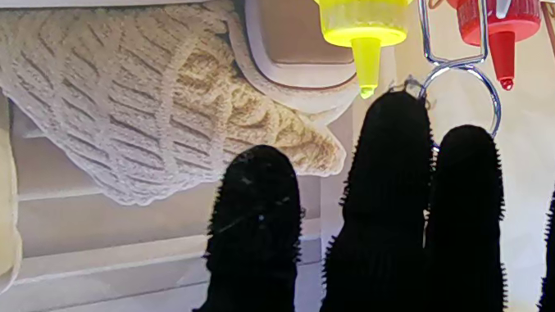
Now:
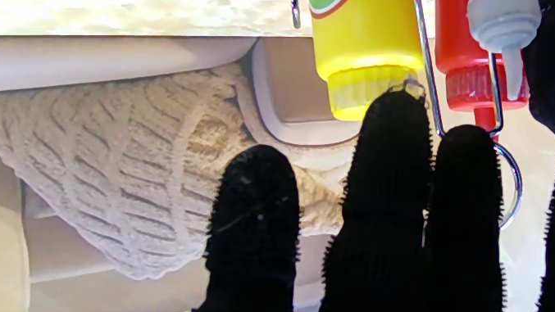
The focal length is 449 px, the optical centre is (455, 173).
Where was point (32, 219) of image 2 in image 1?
[20, 138]
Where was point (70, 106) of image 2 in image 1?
[59, 29]
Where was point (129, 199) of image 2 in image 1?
[118, 126]
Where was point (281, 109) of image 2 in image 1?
[272, 49]
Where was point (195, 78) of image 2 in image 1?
[187, 11]
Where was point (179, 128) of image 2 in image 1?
[170, 59]
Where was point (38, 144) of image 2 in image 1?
[26, 64]
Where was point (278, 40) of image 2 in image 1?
out of view
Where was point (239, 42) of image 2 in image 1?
out of view
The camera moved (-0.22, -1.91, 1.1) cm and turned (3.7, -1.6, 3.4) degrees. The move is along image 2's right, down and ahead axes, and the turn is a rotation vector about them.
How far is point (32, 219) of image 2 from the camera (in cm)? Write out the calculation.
Same point in image 1: (20, 138)
Lens distortion: too large to triangulate
Depth by eye ≈ 31.5 cm
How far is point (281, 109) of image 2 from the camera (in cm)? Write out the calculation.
Same point in image 1: (272, 49)
Lens distortion: small
Corrected for the turn = (272, 49) rotated by (-3.7, 1.6, -3.4) degrees = (283, 91)
Parallax in y = 91 − 109 = -18 px
Pixels from centre = 91 − 173 = -82 px
Depth = (focal length × move down − pixels from centre × move ahead) / parallax = (449 × (-1.91) − (-82) × 1.1) / (-18) = (-857.59 − (-90.2)) / (-18) = -767.39 / (-18) = 42.6 cm
